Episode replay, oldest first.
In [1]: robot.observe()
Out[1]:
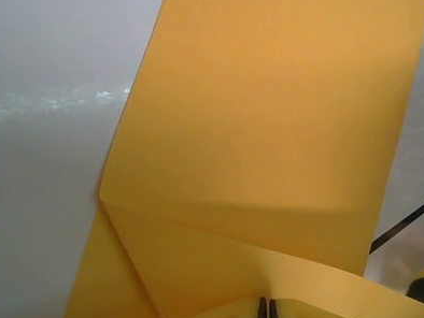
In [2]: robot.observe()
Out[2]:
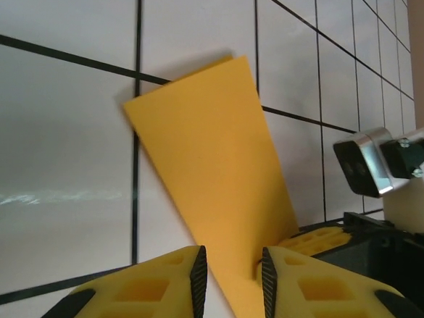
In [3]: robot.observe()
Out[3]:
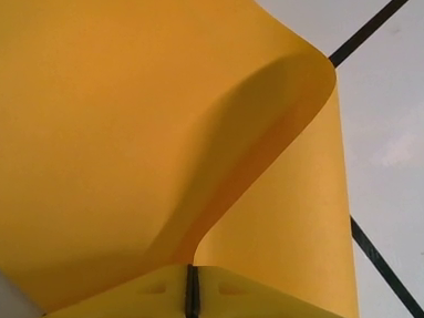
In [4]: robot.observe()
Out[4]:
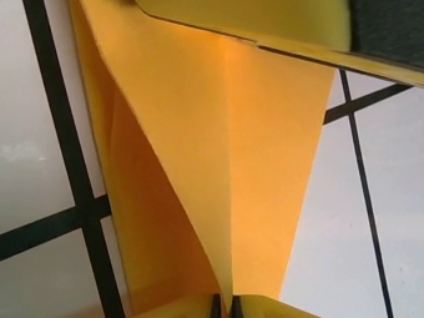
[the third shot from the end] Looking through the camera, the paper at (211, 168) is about 17.9 centimetres away.
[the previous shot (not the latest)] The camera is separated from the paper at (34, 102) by 10.0 centimetres.
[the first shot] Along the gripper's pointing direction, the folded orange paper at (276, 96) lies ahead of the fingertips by 3.7 centimetres.
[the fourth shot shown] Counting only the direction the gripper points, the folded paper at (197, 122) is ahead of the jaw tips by 2.3 centimetres.
